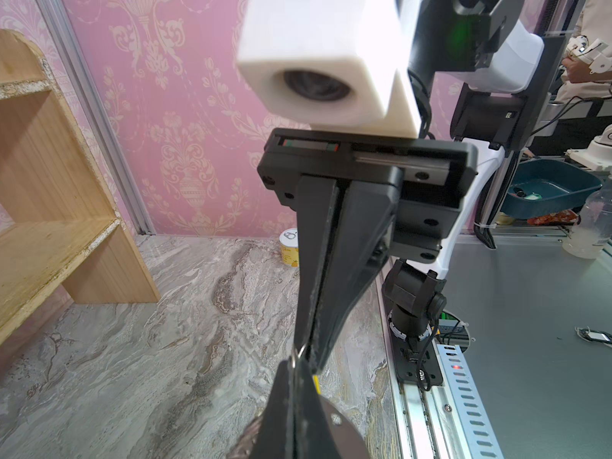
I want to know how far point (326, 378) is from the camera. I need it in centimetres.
44.1 centimetres
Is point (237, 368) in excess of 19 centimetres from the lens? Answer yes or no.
yes
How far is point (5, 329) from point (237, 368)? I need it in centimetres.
30.9 centimetres
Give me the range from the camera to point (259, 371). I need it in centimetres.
45.2 centimetres
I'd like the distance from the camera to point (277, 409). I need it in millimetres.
70 millimetres
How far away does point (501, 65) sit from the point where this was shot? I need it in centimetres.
26.9 centimetres
